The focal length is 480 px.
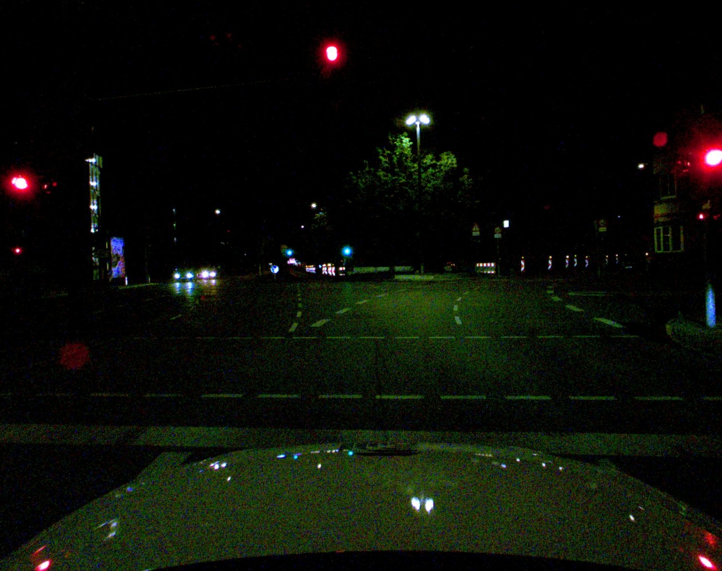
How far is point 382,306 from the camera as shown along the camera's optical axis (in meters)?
16.2

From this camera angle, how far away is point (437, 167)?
43460 mm

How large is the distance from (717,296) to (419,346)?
12314 millimetres

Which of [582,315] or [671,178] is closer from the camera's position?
[582,315]

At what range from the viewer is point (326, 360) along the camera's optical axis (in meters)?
7.57

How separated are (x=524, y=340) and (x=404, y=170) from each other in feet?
113

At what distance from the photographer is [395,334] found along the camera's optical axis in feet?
33.0

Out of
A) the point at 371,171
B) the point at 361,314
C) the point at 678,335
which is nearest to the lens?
the point at 678,335

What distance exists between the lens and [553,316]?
12.0m

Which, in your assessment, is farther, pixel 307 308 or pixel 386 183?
pixel 386 183

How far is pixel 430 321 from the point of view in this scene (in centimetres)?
1198

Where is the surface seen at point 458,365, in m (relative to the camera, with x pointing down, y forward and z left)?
(1.12, 6.94, -1.39)

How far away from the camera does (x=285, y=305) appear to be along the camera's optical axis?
17.4 m

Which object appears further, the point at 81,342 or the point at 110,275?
the point at 110,275

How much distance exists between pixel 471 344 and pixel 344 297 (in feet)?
38.8

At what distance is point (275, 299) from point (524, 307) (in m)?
10.4

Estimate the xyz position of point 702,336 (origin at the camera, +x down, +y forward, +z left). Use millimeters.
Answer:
(897, 8608, -6142)

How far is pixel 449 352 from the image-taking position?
26.4ft

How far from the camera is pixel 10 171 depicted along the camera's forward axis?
59567mm

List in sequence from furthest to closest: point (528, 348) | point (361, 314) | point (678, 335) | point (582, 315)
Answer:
1. point (361, 314)
2. point (582, 315)
3. point (678, 335)
4. point (528, 348)

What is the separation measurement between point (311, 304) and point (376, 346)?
9.01 metres

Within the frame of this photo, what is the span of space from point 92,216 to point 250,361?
72.3 meters

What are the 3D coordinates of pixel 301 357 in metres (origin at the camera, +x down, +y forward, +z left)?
(1.12, 7.78, 0.95)
